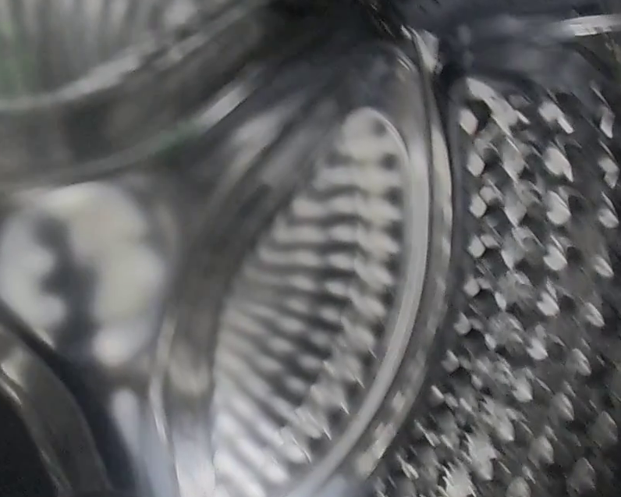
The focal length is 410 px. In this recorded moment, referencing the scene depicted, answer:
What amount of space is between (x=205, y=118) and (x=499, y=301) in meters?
0.19

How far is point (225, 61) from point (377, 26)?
0.338 feet

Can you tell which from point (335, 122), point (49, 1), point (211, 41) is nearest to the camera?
point (49, 1)

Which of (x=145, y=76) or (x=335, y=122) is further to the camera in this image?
(x=335, y=122)

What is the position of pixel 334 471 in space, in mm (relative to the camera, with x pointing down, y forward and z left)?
(156, 272, -26)

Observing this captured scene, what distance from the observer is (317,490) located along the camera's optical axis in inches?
10.59

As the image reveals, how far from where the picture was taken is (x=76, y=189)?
0.537ft

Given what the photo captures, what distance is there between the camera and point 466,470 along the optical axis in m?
0.23

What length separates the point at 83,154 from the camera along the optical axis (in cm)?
16.4

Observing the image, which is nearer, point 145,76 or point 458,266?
point 145,76

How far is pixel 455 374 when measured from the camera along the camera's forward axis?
10.44 inches

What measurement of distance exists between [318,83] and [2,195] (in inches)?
6.73

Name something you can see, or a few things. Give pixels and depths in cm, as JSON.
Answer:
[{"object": "steel drum", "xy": [491, 399], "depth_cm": 23.9}]

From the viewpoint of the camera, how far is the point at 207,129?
0.19 meters

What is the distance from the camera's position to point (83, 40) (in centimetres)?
15.8

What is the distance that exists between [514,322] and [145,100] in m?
0.23

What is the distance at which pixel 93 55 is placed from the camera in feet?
0.53

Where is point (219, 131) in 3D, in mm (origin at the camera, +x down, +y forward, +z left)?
(-57, 197, 40)
